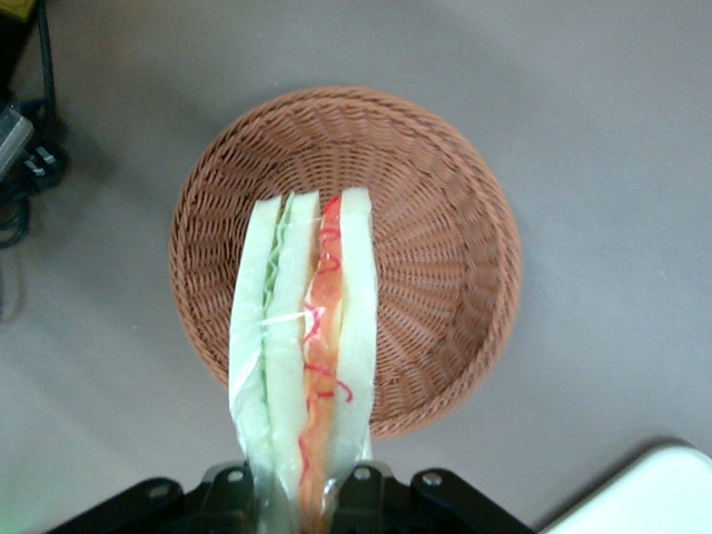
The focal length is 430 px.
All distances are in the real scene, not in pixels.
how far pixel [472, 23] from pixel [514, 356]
28.5 centimetres

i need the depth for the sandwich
13.7 centimetres

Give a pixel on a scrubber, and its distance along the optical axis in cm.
Not found

